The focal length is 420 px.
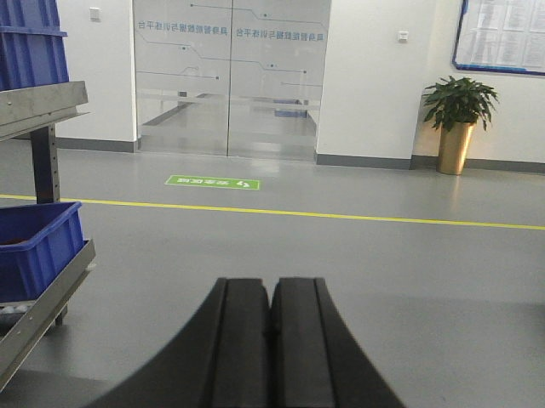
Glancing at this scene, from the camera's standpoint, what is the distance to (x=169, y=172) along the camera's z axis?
356.6cm

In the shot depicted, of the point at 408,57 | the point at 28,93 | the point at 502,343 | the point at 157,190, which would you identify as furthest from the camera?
the point at 408,57

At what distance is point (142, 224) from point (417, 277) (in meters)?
1.562

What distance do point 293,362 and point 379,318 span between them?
1.800 metres

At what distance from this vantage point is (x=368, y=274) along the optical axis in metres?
2.101

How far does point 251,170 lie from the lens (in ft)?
12.475

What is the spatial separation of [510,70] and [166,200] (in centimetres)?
358.2

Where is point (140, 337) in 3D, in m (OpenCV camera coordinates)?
(-0.457, 0.551, 1.532)

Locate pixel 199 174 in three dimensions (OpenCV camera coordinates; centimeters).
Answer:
(-55.9, -9.9, 355.7)

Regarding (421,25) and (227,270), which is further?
(421,25)

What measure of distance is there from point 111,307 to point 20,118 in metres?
0.978

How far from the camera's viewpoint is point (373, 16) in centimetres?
384.2

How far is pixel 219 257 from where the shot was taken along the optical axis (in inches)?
85.00

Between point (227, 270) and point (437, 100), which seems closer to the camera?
point (227, 270)

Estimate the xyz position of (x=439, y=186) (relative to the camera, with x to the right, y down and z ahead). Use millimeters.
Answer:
(1509, 2, 3640)

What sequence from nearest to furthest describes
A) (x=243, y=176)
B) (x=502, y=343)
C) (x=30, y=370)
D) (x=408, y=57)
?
(x=30, y=370)
(x=502, y=343)
(x=243, y=176)
(x=408, y=57)

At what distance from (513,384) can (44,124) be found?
1674 mm

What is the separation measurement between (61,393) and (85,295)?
54.6 centimetres

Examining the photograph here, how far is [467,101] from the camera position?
3.867 m

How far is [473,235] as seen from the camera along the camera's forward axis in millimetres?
2675

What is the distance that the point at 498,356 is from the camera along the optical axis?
5.130 ft

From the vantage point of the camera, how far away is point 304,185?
11.273 ft

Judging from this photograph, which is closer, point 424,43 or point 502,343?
point 502,343
